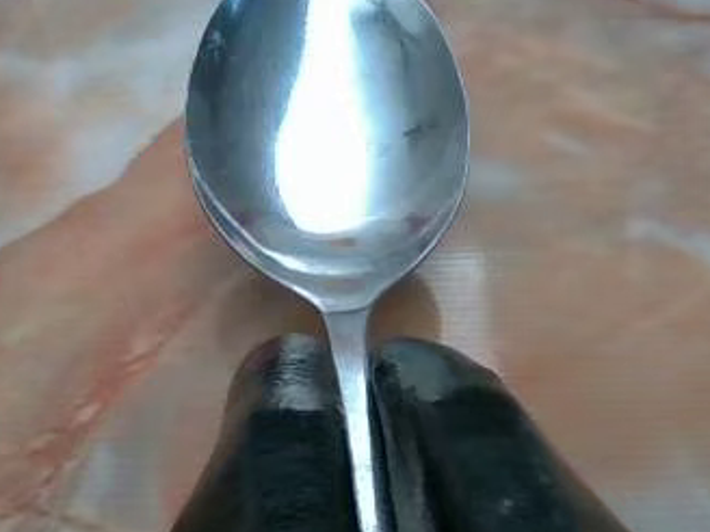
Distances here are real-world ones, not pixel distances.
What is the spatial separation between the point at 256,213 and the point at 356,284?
18 millimetres

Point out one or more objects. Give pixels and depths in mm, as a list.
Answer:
- shiny silver metal spoon (327, 122): 131 mm

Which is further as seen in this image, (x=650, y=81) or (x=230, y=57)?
(x=650, y=81)

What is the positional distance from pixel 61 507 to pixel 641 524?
0.07 m

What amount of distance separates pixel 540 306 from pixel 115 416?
63 millimetres

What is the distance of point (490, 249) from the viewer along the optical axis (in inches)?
5.41

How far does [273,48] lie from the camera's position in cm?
13.2

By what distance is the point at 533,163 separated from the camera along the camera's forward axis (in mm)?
154

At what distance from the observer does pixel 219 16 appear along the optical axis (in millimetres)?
133

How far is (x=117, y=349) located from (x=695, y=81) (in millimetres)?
120

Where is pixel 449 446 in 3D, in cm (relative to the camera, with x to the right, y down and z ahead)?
(0.8, 1.6, 7.5)

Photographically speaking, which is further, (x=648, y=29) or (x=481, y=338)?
(x=648, y=29)

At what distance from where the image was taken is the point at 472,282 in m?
0.13

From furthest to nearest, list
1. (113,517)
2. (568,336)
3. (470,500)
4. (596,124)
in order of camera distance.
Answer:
(596,124)
(568,336)
(113,517)
(470,500)

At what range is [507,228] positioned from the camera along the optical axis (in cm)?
14.1

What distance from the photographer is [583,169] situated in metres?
0.15

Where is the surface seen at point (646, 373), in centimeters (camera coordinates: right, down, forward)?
(4.0, 1.5, 12.5)

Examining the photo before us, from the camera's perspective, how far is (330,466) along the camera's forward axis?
0.07 metres
